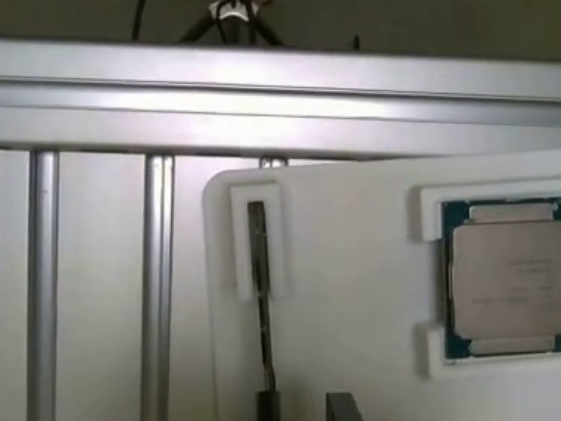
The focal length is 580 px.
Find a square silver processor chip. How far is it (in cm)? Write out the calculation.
Position in the image: (514, 274)
Endpoints: (514, 221), (514, 351)
Span in the image = 351 - 221 = 130 px
Real span ≈ 4.3 cm
Depth = focal length * real span / span in the image = 580 * 4.3 / 130 = 19.2 cm
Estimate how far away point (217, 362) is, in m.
0.20
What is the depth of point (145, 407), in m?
0.20
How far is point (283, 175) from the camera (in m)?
0.20
